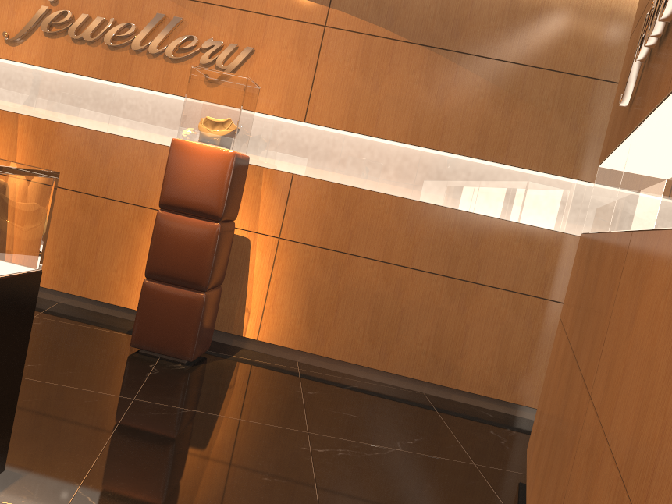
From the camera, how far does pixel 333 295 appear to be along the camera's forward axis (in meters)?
5.40

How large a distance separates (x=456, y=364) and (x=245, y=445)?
89.1 inches

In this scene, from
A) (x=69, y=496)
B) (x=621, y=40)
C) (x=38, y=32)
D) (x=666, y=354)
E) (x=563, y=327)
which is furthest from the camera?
(x=38, y=32)

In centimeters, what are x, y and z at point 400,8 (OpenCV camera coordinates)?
(48, -183, 521)

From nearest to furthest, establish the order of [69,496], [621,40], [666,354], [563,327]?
1. [666,354]
2. [69,496]
3. [563,327]
4. [621,40]

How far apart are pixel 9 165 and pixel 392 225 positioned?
3385 millimetres

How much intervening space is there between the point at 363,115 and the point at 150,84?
171 cm

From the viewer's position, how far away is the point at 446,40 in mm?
5196

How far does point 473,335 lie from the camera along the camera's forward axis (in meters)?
5.32

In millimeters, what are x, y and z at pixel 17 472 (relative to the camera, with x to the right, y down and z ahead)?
(-1280, 886, 2757)

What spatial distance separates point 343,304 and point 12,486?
121 inches

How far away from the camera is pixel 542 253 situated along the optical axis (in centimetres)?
524

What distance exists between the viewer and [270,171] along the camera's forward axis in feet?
17.6

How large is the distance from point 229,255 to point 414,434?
1836 mm

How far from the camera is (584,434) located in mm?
2050

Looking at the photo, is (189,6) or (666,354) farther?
(189,6)

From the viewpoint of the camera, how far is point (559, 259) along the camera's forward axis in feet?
17.2

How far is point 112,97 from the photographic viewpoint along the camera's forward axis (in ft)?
17.9

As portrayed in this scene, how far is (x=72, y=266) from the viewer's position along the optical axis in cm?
557

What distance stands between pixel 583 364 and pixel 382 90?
3.27 meters

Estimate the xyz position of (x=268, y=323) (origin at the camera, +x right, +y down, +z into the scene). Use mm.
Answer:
(-531, 563, 5457)

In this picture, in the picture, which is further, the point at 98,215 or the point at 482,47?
the point at 98,215

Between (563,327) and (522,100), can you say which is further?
(522,100)
